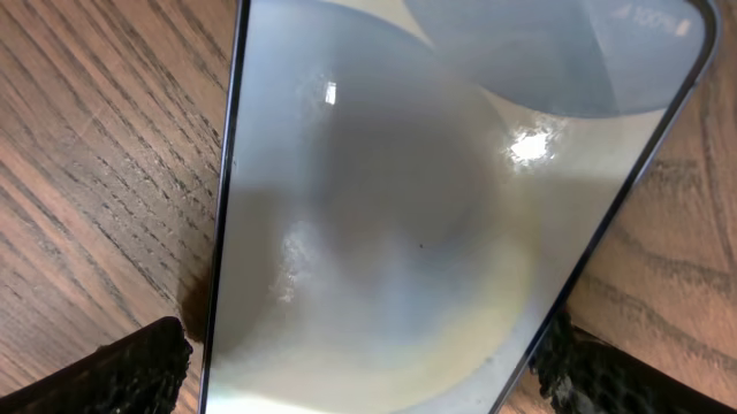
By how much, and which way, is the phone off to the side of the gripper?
16 millimeters right
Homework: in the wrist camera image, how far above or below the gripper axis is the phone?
55 millimeters up
